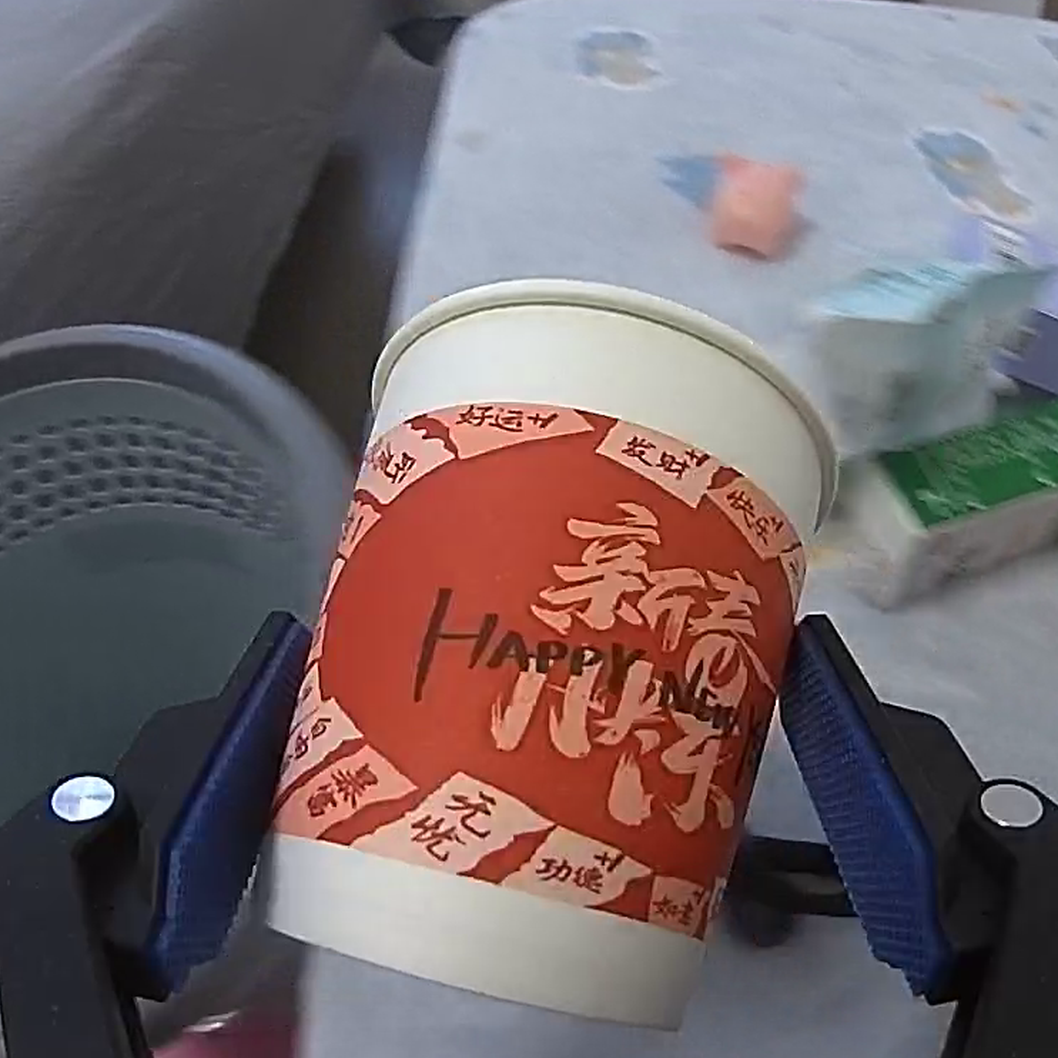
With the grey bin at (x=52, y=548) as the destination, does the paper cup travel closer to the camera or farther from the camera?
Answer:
Farther.
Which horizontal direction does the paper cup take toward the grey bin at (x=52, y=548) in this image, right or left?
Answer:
Left.
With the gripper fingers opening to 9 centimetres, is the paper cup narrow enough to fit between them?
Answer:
Yep.
